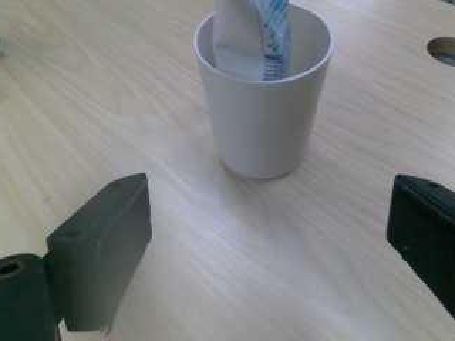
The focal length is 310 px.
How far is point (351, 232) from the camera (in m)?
0.20
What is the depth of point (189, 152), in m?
0.25
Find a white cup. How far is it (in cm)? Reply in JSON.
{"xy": [260, 110], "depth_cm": 16.2}
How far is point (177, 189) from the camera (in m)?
0.23
